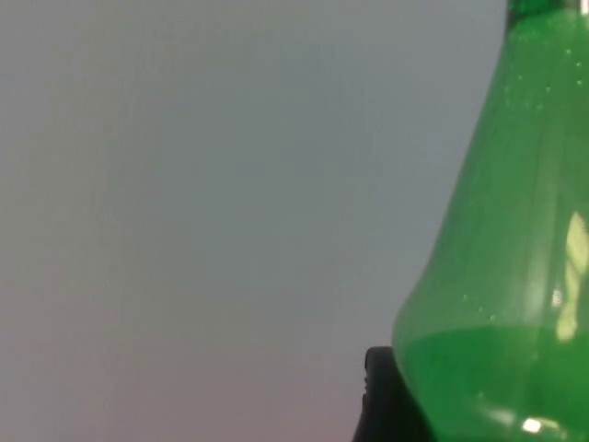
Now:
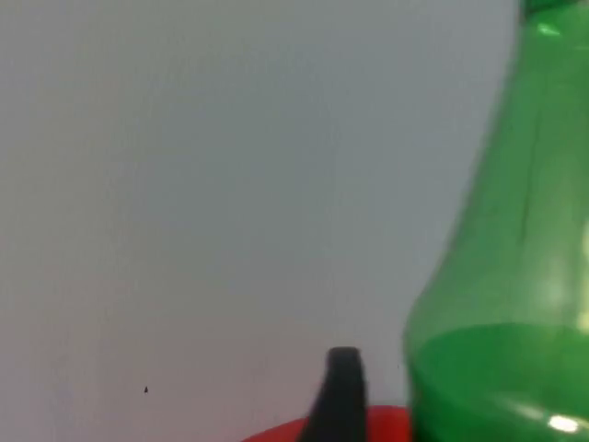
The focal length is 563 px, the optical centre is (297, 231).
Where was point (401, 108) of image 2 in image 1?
[404, 185]
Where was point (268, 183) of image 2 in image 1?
[275, 264]
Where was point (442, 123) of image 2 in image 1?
[444, 198]
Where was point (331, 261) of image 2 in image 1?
[336, 335]
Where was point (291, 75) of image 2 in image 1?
[298, 161]
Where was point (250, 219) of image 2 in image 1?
[257, 299]
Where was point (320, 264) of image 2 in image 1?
[325, 339]
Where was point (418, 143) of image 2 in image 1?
[421, 217]
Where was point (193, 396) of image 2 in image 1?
out of view
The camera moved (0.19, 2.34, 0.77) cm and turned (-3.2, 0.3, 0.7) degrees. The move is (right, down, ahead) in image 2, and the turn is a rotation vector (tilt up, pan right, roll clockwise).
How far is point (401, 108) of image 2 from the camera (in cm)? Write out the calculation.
Same point in image 1: (404, 185)
Lens distortion: small
With the camera's turn undone = (404, 185) rotated by (3.2, -0.3, -0.7) degrees = (401, 152)
Shift in y = 152 - 108 = 44 px
Pixels from centre = 152 - 231 = -79 px
Depth = (focal length · move down - pixels from centre · move ahead) / shift = (563 · 2.34 - (-79) · 0.77) / 44 = (1317.42 - (-60.83)) / 44 = 1378.25 / 44 = 31.3 cm
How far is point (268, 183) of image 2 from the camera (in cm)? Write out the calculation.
Same point in image 1: (275, 264)
Lens distortion: small
With the camera's turn undone = (275, 264) rotated by (3.2, -0.3, -0.7) degrees = (272, 233)
Shift in y = 233 - 183 = 50 px
Pixels from centre = 233 - 231 = 2 px
Depth = (focal length · move down - pixels from centre · move ahead) / shift = (563 · 2.34 - 2 · 0.77) / 50 = (1317.42 - 1.54) / 50 = 1315.88 / 50 = 26.3 cm
